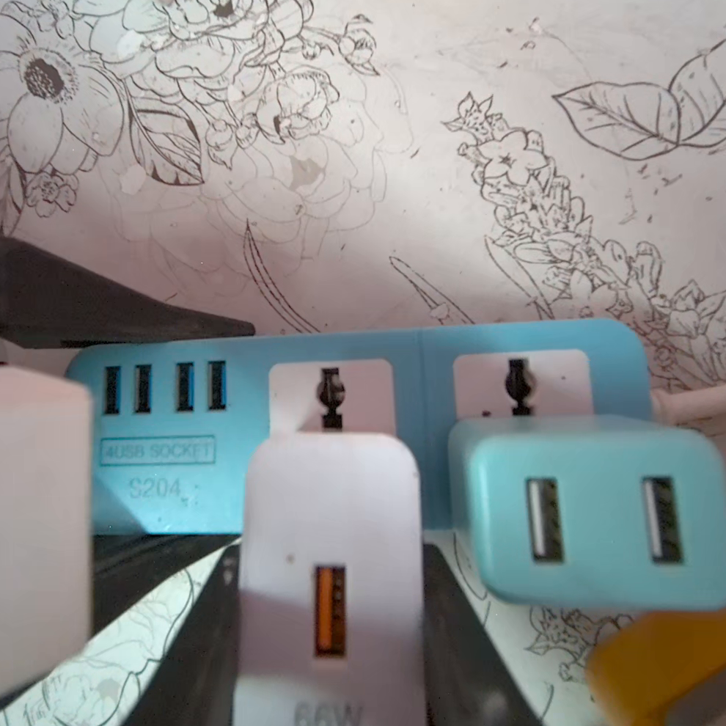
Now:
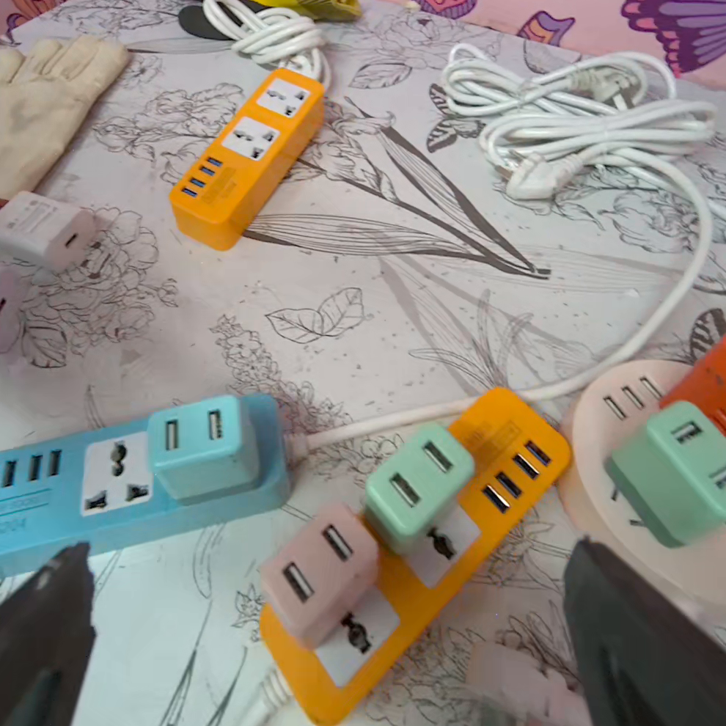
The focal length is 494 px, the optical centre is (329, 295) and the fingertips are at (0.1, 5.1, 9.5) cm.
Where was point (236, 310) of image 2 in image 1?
[493, 84]
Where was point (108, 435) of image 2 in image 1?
[306, 349]
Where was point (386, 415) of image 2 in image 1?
out of view
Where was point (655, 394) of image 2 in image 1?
out of view
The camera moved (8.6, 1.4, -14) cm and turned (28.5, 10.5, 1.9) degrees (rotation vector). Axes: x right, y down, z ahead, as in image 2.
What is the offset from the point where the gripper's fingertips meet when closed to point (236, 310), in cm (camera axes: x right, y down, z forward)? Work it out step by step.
Match in image 1: (493, 84)
Lens distortion: small
Corrected for the turn = (493, 84) rotated by (-28.5, -10.5, -1.9) degrees = (385, 342)
Shift in x = 385 - 236 = 149 px
Pixels from centre = 385 - 329 = 56 px
Depth = (focal length * move right - pixels from centre * move ahead) / shift = (494 * 8.6 - 56 * (-14)) / 149 = (4248.4 - (-784)) / 149 = 5032.4 / 149 = 33.8 cm
Right of the camera = (x - centre x) * depth / focal length = (236 - 329) * 33.8 / 494 = -6.4 cm
Down from the camera = (y - centre y) * depth / focal length = (310 - 295) * 33.8 / 494 = 1.0 cm
From the fingertips = (right, down, depth) - fingertips = (-6.4, 1.0, 33.8) - (0.1, 5.1, 9.5) = (-6.5, -4.1, 24.3) cm
Between the fingers? no
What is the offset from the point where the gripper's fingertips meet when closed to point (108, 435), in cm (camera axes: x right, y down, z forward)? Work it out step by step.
Match in image 1: (306, 349)
Lens distortion: small
Corrected for the turn = (306, 349) rotated by (-28.5, -10.5, -1.9) degrees = (203, 647)
Shift in y = 647 - 435 = 212 px
Pixels from centre = 647 - 295 = 352 px
Depth = (focal length * move down - pixels from centre * move ahead) / shift = (494 * 1.4 - 352 * (-14)) / 212 = (691.6 - (-4928)) / 212 = 5619.6 / 212 = 26.5 cm
Right of the camera: about -11.8 cm
Down from the camera: about 7.0 cm
From the fingertips = (right, down, depth) - fingertips = (-11.8, 7.0, 26.5) - (0.1, 5.1, 9.5) = (-11.9, 1.9, 17.0) cm
Between the fingers? no
